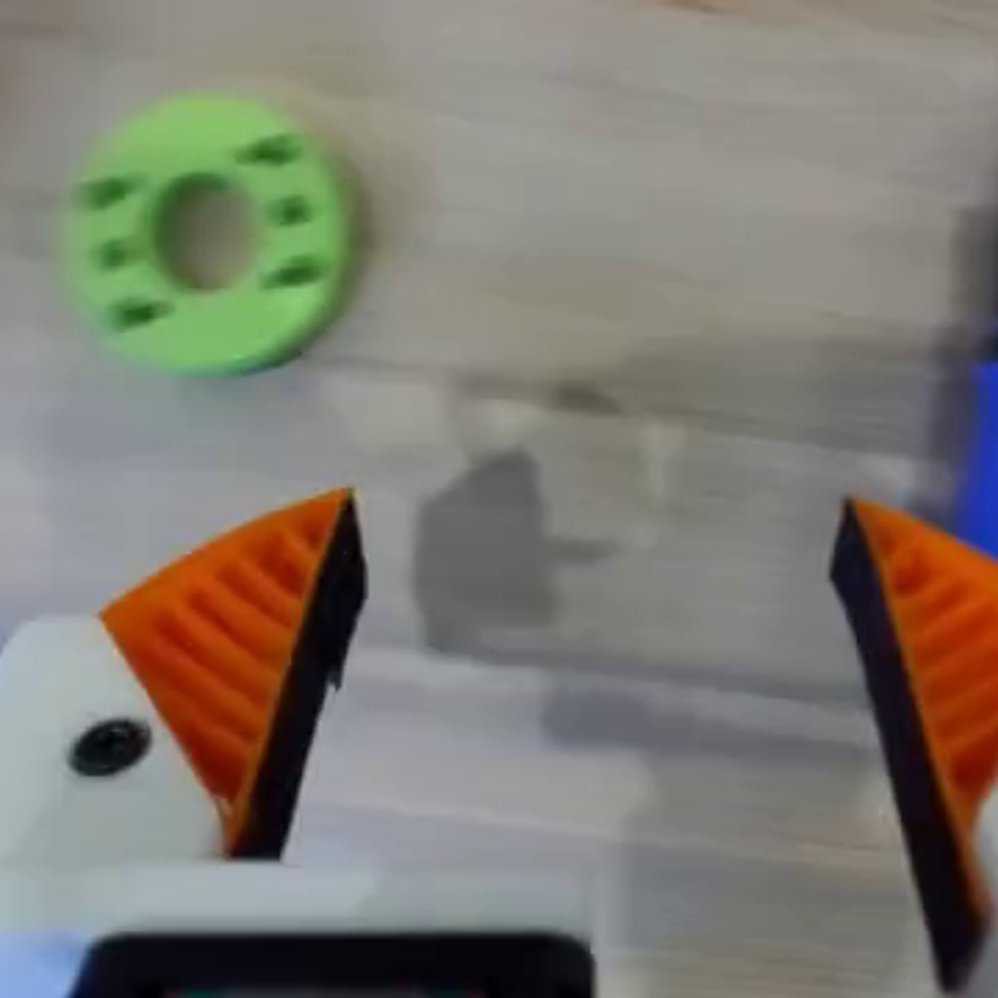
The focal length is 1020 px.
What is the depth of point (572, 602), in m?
0.354
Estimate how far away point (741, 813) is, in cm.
35.6
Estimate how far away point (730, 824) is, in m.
0.355
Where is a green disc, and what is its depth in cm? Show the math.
Pixel: (209, 139)
Endpoints: (206, 95), (206, 372)
Apparent size = 372 − 95 = 277 px
Physical size ≈ 9.2 cm
Distance from the camera = focal length × physical size ÷ apparent size = 1020 × 9.2 ÷ 277 = 33.9 cm
